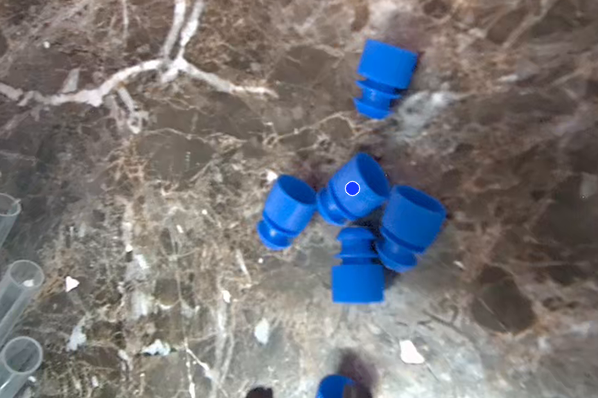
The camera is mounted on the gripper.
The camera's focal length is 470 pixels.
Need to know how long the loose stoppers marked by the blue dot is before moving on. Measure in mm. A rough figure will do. About 22 mm.
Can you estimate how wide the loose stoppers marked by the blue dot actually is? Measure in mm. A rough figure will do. About 15 mm.
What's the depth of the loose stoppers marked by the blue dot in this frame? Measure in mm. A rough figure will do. About 133 mm.
